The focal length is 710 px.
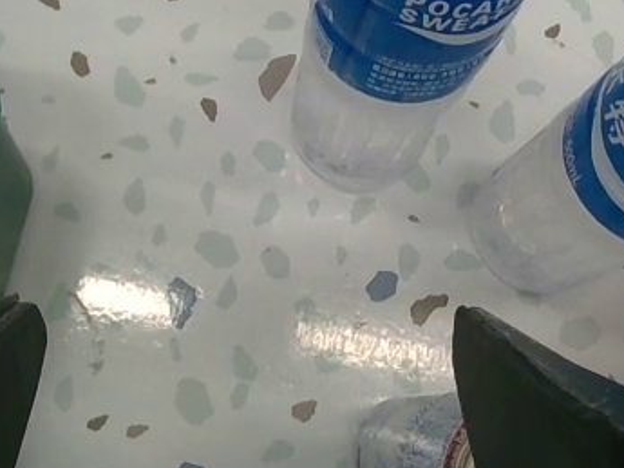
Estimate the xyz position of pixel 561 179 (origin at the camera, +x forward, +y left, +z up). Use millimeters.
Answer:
(238, -83, 18)

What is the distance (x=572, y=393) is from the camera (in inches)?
3.89

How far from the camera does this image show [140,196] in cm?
31.6

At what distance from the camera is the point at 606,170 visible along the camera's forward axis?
0.21 meters

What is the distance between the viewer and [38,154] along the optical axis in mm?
316

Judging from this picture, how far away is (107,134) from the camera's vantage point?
321 mm

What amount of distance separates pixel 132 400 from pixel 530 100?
0.766ft

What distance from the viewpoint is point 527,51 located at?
35.5cm

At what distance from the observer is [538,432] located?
0.340ft

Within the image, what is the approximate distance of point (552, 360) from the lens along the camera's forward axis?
4.45 inches

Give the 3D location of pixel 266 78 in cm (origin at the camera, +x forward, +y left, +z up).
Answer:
(33.6, 2.2, 7.5)

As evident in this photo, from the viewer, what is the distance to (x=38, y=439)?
0.29 meters

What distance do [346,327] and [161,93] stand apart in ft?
0.46

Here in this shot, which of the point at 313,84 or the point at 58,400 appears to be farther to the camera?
the point at 58,400

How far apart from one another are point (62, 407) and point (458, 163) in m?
0.21

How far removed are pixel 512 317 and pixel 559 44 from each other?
5.63 inches

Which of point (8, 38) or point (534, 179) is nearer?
point (534, 179)

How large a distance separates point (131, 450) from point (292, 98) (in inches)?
6.81

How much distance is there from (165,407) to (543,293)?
6.81 inches

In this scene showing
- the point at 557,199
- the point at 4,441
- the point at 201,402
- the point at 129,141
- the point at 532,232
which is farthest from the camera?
the point at 129,141

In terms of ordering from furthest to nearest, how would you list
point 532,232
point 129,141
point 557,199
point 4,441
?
point 129,141 → point 532,232 → point 557,199 → point 4,441

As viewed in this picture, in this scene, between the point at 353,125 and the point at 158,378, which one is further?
the point at 158,378

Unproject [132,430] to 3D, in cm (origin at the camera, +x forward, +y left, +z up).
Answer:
(29.2, 7.4, -8.1)
